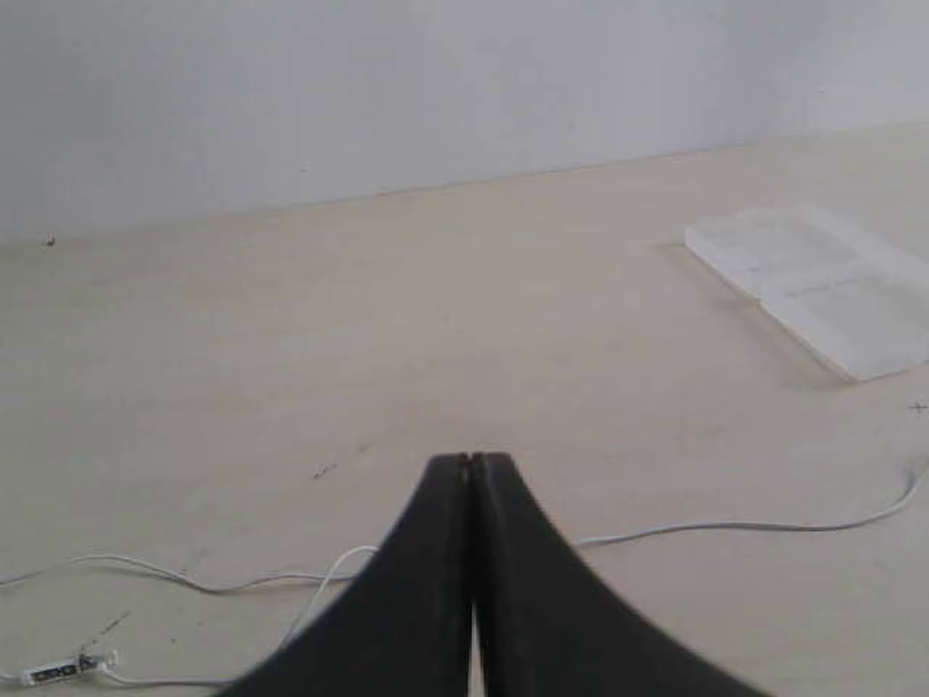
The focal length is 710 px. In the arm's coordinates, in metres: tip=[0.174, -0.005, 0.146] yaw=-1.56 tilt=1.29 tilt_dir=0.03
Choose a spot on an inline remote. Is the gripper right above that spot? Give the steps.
Inline remote: at (55, 673)
Going straight down, the gripper lands: below the picture
Offset right in the picture ≈ -0.178 m
Offset up in the picture ≈ 0.074 m
Picture right, in the arm's axes = (cos(yaw), sin(yaw)) = (cos(-1.56), sin(-1.56)) = (0.011, -1.000)
Picture up, in the arm's axes = (-sin(yaw), cos(yaw)) = (1.000, 0.011)
Move = offset right × picture right + offset up × picture up = -0.178 × (0.011, -1.000) + 0.074 × (1.000, 0.011) = (0.072, 0.179) m
Target = tip + move = (0.174, -0.005) + (0.072, 0.179) = (0.246, 0.174) m
Distance to move = √(0.072² + 0.179²) = 0.193 m
Lined up (within 0.02 m)? 0.193 ≥ 0.02, so no
